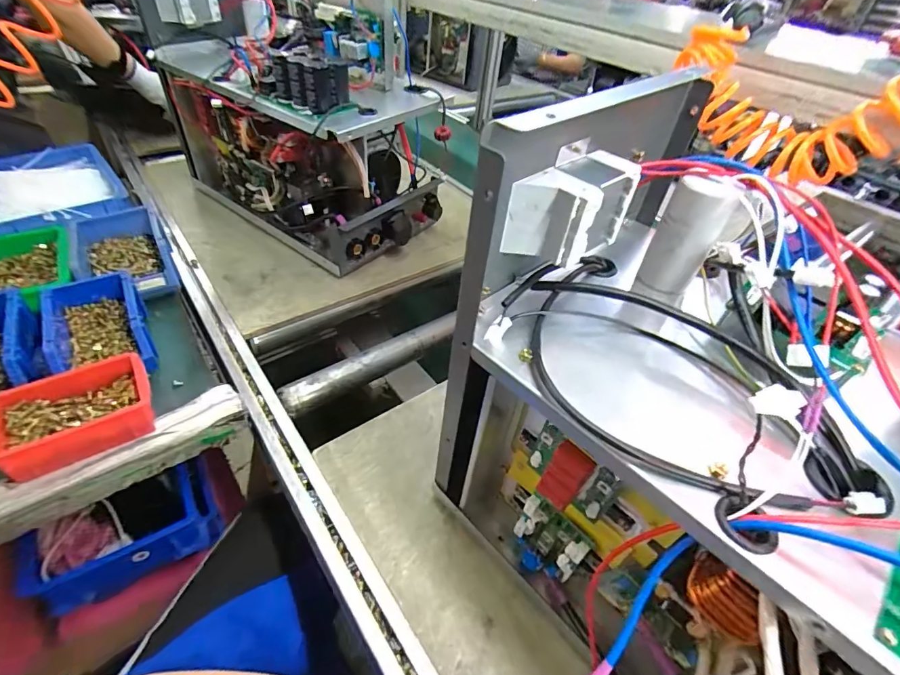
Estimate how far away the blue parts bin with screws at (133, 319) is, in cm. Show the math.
Endpoints: (41, 345), (154, 345)
Actual size ≈ 15.0 cm
Size in pixels = 154 - 41 = 113 px
Focal length ≈ 440 px
Depth = focal length × actual size / size in pixels = 440 × 15.0 / 113 = 58.4 cm
